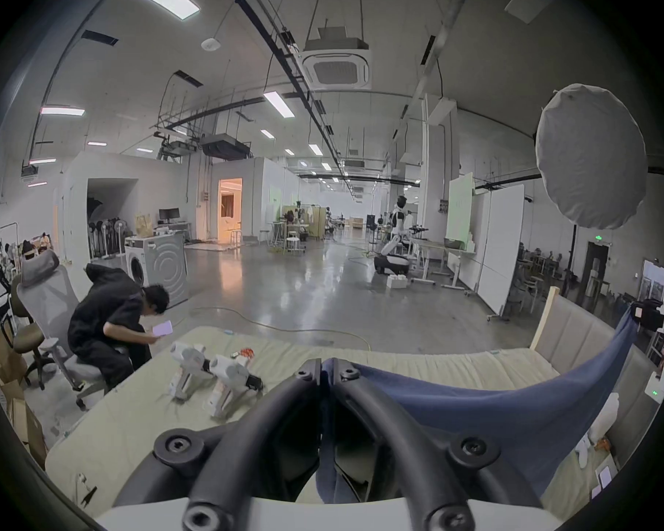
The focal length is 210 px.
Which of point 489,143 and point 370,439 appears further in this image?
point 489,143

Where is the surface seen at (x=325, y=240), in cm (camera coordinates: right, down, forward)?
(-20.3, -83.7, 698.2)

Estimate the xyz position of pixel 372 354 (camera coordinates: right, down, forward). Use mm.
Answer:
(188, 412, 889)

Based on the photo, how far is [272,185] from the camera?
6570 mm

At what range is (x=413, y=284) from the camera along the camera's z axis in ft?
11.636

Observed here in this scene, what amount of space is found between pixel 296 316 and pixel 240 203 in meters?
5.718

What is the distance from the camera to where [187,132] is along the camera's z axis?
15.590ft

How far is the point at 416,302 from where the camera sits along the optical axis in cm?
274.3

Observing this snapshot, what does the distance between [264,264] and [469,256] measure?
4.065m

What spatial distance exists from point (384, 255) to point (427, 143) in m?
3.720

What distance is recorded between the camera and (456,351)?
62.54 inches

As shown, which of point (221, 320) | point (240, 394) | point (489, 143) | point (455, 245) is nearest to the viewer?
point (240, 394)

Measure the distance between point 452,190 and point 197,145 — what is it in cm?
755.1

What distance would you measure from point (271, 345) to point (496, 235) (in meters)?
3.222

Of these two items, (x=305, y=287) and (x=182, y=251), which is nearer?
(x=182, y=251)

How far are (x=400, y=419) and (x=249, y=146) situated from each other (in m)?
7.825

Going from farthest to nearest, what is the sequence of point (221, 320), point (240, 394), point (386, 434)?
point (221, 320) → point (240, 394) → point (386, 434)

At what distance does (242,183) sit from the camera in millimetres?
6211

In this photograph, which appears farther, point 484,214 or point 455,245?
point 455,245

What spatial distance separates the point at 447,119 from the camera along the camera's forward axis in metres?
4.387

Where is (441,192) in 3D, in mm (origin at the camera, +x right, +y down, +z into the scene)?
(2962, -1970, 4893)

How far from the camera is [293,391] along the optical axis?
73 mm

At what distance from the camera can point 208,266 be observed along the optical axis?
3.742m
